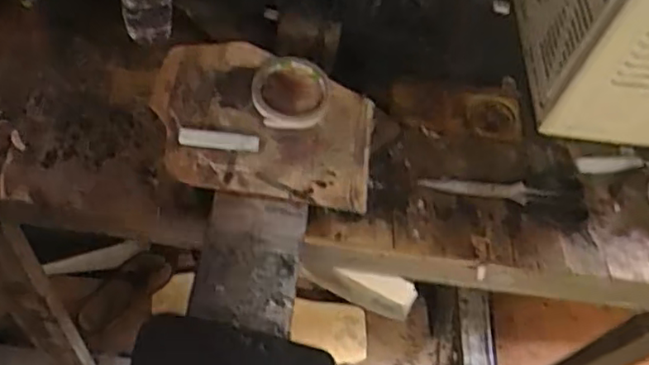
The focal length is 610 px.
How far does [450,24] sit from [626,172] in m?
0.320

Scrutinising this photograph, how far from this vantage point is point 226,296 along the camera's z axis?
21.76 inches

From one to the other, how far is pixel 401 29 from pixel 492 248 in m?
0.382

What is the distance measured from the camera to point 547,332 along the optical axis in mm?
1474

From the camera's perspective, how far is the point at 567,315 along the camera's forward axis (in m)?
1.477

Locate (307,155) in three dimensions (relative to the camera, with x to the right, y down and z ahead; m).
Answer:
(-0.019, -0.028, 0.642)

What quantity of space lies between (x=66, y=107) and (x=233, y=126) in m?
0.220

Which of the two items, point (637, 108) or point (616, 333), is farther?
point (616, 333)

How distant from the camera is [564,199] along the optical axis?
0.741m

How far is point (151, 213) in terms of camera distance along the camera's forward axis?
63.3 cm

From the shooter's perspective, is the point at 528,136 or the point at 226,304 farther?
the point at 528,136

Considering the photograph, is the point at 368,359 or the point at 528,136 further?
the point at 368,359

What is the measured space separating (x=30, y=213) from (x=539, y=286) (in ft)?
1.924

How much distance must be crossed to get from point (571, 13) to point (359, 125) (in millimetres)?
298

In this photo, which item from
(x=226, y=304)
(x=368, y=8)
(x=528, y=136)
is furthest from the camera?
(x=368, y=8)

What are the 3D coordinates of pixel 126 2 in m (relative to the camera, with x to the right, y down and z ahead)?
(-0.236, -0.213, 0.712)

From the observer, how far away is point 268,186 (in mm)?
614

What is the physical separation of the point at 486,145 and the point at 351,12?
0.272 metres

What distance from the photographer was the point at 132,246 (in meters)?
1.406

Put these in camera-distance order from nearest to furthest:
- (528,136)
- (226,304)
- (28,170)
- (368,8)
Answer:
(226,304) < (28,170) < (528,136) < (368,8)

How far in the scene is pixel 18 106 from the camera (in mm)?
684

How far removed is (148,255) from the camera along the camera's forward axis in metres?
1.442

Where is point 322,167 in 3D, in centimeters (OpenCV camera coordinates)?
(-0.3, -1.5, 63.9)
